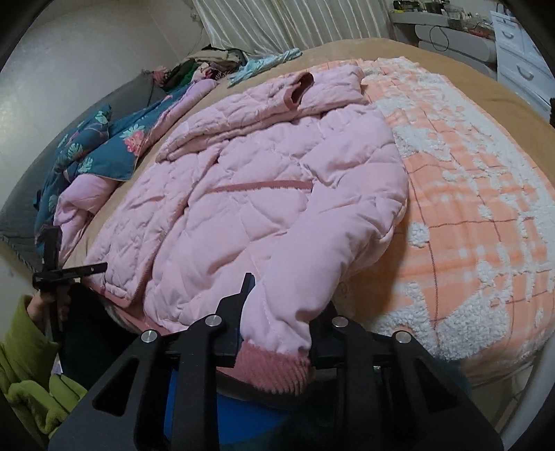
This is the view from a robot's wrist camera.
**Question:** ok so the spot at column 441, row 119 and the spot at column 263, row 332, which one is further away from the camera in this shot
**Answer:** The spot at column 441, row 119.

**Question:** ok so the spot at column 222, row 232 and the spot at column 268, row 147, which one is further away from the camera in this shot
**Answer:** The spot at column 268, row 147.

**Question:** ok so the spot at column 391, row 201 and the spot at column 258, row 49, which one is further away from the camera in this shot
**Answer:** The spot at column 258, row 49.

**Question:** How far is the spot at column 315, row 105 from where the picture was taken? Give it in mm.
**Answer:** ~297 millimetres.

